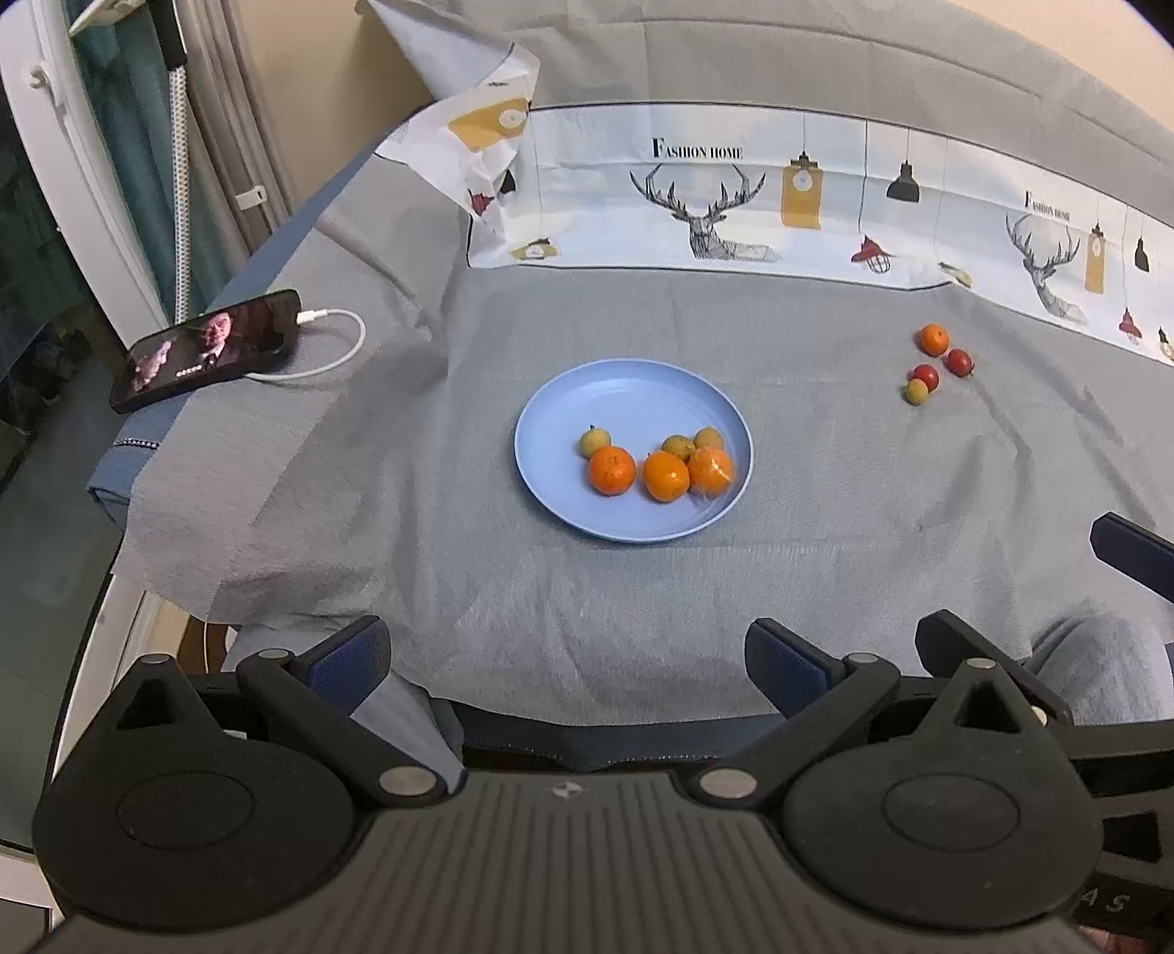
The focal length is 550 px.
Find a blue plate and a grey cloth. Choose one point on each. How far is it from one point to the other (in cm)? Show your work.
Blue plate: pixel (558, 412), depth ~ 48.0 cm
Grey cloth: pixel (441, 514), depth ~ 43.4 cm
Gap across the image ~ 12.9 cm
Depth gap = 48.0 - 43.4 = 4.6 cm
Distance = sqrt(gap across the image**2 + depth gap**2) = sqrt(12.9**2 + 4.6**2) = 13.7 cm
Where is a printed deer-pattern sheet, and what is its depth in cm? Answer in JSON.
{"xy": [734, 199], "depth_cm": 67.9}
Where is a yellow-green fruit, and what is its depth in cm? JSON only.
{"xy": [916, 391], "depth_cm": 48.1}
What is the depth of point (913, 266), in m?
0.62
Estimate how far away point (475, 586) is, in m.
0.40
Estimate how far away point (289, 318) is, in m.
0.33
